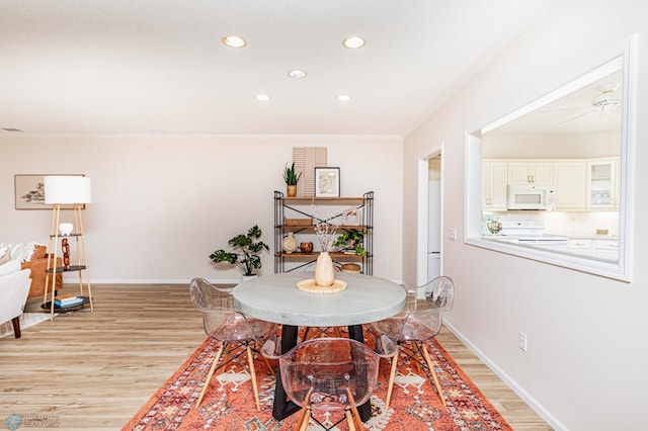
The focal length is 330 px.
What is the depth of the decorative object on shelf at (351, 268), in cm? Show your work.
Endpoints: (341, 266), (361, 268)
Actual size: about 30.8 cm
Size in pixels = sqrt((361 - 341)^2 + (268 - 266)^2) = 20 px
Depth = focal length * actual size / size in pixels = 330 * 30.8 / 20 = 508.2 cm
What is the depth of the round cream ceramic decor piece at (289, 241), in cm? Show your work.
Endpoints: (289, 232), (289, 253)
Actual size: about 35.1 cm
Size in pixels = 253 - 232 = 21 px
Depth = focal length * actual size / size in pixels = 330 * 35.1 / 21 = 551.6 cm
